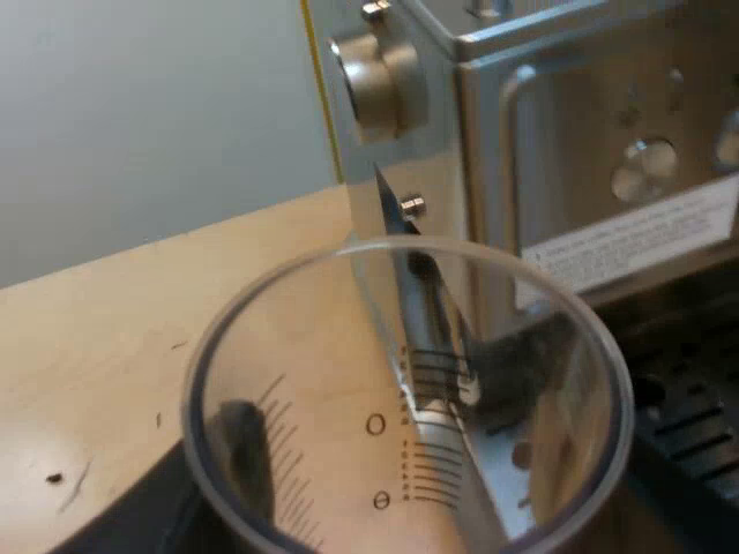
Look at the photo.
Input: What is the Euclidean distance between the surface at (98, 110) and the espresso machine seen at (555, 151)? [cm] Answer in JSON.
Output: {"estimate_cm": 95.9}
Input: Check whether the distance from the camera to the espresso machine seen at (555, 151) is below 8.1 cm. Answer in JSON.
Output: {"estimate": false}
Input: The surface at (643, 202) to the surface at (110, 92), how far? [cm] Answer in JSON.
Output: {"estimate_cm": 94.8}
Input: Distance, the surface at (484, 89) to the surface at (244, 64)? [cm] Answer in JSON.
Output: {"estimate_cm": 92.8}
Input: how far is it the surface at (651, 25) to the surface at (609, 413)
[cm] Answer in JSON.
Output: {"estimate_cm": 10.8}
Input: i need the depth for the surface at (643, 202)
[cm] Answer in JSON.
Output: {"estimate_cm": 19.1}
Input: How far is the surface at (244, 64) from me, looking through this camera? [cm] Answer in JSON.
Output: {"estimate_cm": 101.5}
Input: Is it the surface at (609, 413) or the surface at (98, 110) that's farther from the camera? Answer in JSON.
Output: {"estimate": "surface at (98, 110)"}
